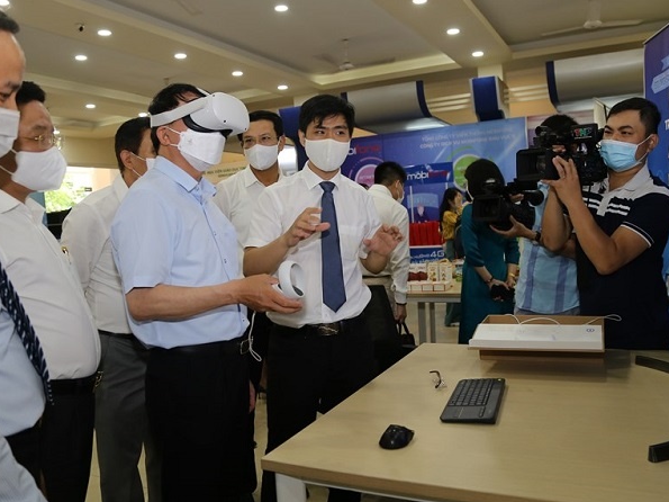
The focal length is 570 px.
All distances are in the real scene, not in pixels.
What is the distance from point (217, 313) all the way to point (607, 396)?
1121 millimetres

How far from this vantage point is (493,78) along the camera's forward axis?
24.3ft

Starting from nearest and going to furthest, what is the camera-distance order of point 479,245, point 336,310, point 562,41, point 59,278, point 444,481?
1. point 444,481
2. point 59,278
3. point 336,310
4. point 479,245
5. point 562,41

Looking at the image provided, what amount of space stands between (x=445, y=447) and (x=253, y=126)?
216 centimetres

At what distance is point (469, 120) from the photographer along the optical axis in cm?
995

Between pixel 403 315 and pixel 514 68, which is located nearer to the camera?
pixel 403 315

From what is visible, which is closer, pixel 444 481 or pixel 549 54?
pixel 444 481

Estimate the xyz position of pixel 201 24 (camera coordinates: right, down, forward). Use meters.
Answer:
(-1.54, -2.62, 6.60)

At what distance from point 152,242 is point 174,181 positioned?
26 centimetres

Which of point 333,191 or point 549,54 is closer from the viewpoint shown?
point 333,191

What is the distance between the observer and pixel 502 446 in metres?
1.32

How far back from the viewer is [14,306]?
1.06 meters

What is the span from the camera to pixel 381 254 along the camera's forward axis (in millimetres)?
2336

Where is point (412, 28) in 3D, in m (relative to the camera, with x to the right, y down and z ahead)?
(0.91, -2.62, 6.77)

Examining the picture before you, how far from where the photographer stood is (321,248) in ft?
7.17

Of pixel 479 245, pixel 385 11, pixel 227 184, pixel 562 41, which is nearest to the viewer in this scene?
pixel 227 184

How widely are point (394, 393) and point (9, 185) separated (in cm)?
129

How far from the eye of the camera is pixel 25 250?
1.48m

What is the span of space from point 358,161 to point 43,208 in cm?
674

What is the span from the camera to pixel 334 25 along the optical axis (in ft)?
22.5

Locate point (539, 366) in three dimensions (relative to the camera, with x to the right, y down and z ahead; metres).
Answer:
(0.67, 0.38, 1.91)

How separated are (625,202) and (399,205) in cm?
175

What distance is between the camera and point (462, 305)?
3.91 meters
